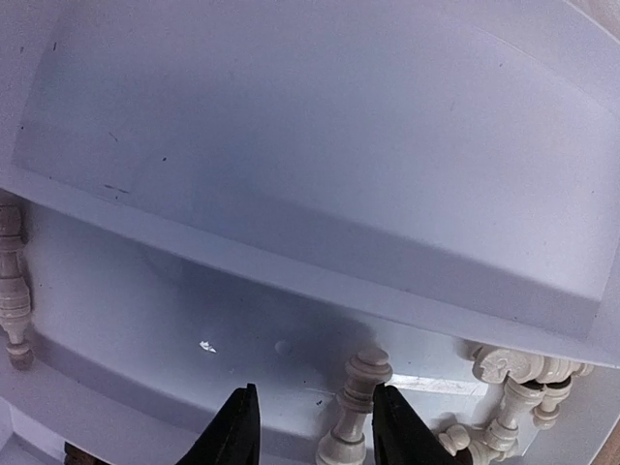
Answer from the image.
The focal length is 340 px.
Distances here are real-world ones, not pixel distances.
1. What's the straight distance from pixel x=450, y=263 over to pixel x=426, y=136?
Around 42 mm
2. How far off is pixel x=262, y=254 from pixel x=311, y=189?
Around 25 mm
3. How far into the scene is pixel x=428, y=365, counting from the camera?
Around 112 mm
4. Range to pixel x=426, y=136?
Around 102 mm
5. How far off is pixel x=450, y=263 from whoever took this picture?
Around 107 mm
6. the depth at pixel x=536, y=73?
Around 99 mm
